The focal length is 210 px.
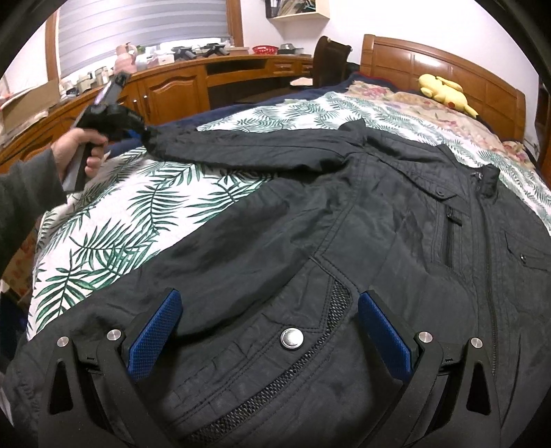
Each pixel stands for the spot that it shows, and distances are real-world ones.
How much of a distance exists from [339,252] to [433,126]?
0.810 m

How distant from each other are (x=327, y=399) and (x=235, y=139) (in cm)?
35.3

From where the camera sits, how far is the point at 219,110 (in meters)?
0.578

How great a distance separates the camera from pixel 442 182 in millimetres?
239

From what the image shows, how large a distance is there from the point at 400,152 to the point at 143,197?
1.286 feet

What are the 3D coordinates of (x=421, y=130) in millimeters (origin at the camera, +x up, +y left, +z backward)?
(299, -465, -511)

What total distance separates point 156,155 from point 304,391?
0.422 m

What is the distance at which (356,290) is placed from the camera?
13.0 centimetres

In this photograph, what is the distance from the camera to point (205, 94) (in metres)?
0.978

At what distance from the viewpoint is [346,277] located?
5.45 inches

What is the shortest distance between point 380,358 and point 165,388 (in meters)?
0.119

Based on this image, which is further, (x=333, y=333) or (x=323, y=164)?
(x=323, y=164)

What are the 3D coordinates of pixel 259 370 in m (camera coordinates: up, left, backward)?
(-0.078, 0.008, -0.094)

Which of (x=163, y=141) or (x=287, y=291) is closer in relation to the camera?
(x=287, y=291)

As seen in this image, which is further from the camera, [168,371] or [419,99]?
[419,99]

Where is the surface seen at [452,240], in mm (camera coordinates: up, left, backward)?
(-16, -187, -167)

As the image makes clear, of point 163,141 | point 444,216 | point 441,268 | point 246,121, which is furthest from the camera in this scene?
point 246,121

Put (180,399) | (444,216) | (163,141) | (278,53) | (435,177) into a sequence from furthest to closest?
(278,53) > (163,141) > (435,177) > (444,216) > (180,399)

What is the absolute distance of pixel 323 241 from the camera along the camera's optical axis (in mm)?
166

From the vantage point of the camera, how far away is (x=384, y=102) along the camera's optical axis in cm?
84.3

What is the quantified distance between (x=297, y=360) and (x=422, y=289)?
100 millimetres

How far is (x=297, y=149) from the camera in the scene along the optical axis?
0.264m

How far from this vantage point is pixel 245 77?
112.9 cm
